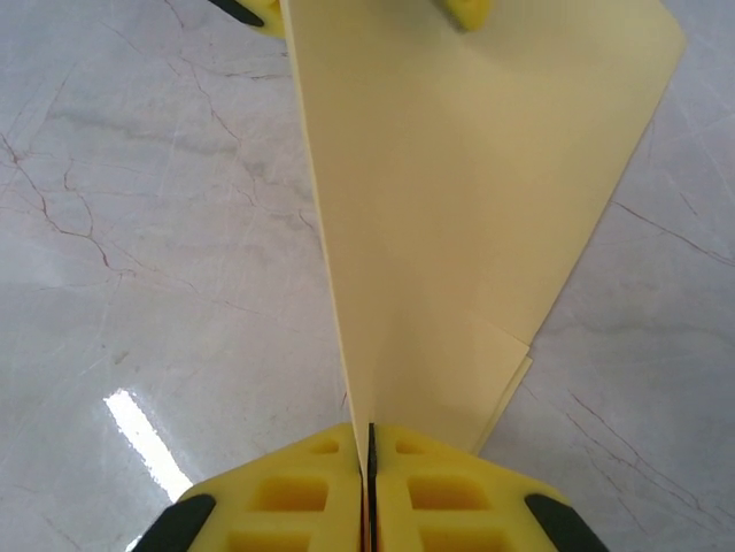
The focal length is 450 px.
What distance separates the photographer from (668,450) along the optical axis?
0.095 m

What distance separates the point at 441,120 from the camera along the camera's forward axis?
122 millimetres

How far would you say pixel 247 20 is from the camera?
108mm

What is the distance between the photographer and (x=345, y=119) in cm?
12.4

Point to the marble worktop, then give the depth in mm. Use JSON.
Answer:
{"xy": [139, 230], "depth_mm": 126}

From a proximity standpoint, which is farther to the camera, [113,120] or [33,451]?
[113,120]

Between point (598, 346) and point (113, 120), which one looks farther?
point (113, 120)

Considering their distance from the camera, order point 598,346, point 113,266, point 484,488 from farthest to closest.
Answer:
point 113,266 → point 598,346 → point 484,488

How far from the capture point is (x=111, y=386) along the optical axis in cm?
11.2

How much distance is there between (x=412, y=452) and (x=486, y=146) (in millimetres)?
81

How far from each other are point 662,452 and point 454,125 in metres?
0.091

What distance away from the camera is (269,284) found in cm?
11.6

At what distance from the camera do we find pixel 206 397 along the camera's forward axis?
0.357 ft

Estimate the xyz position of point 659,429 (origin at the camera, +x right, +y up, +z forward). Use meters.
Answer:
(0.064, -0.033, 0.096)

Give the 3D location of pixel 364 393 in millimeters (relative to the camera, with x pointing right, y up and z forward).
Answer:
(1, -27, 104)

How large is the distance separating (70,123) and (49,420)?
9.0cm

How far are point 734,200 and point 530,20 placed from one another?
73 mm

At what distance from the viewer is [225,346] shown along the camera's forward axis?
0.112 m
